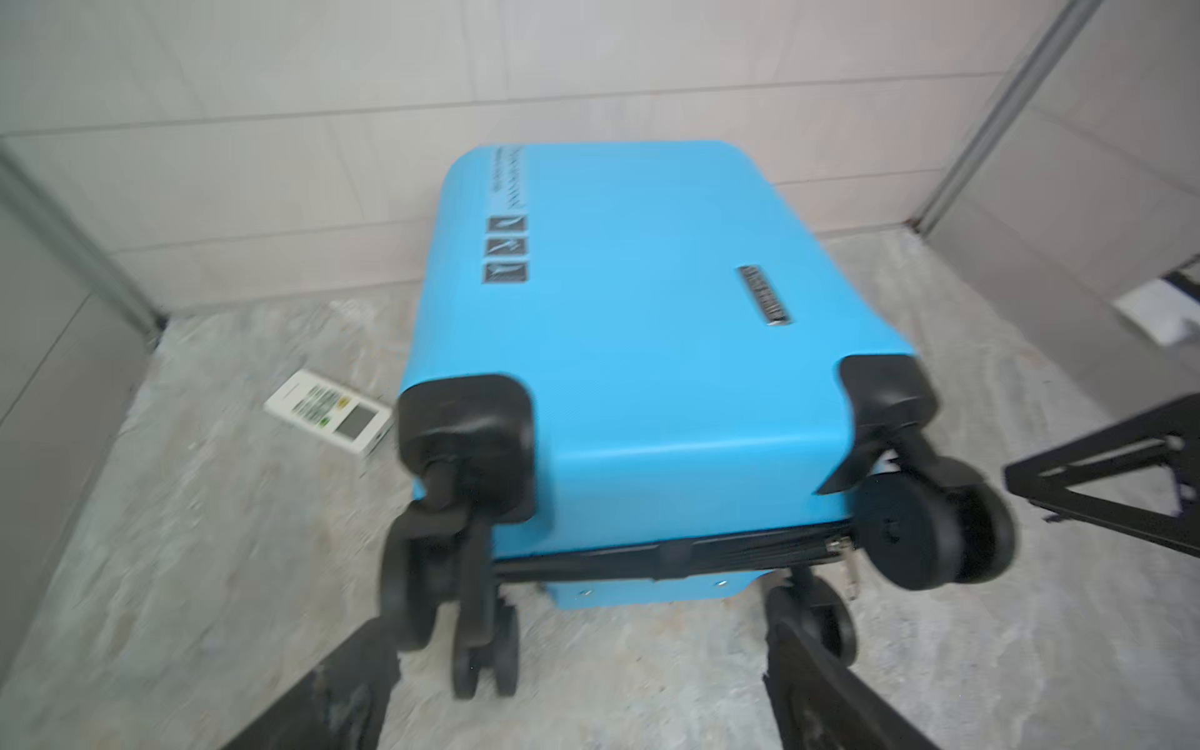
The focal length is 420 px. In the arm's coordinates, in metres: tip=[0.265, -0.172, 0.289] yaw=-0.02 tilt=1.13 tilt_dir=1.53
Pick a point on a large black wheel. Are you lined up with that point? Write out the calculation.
Large black wheel: at (406, 600)
Where the gripper would land if lowered vertically: (562, 714)
Error right in the image ≈ -0.069 m
Error up in the image ≈ 0.028 m
Image right, in the arm's axes = (cos(yaw), sin(yaw)) = (cos(-0.02), sin(-0.02)) = (1.000, -0.020)
Image up, in the arm's axes = (-sin(yaw), cos(yaw)) = (0.020, 1.000)
Move = error right · image right + error up · image up = -0.069 · (1.000, -0.020) + 0.028 · (0.020, 1.000) = (-0.068, 0.029) m
Goal = tip + move = (0.265, -0.172) + (-0.068, 0.029) = (0.197, -0.143) m
Distance to move = √((-0.068)² + 0.029²) = 0.074 m
Lined up (within 0.02 m)? 0.074 ≥ 0.02, so no
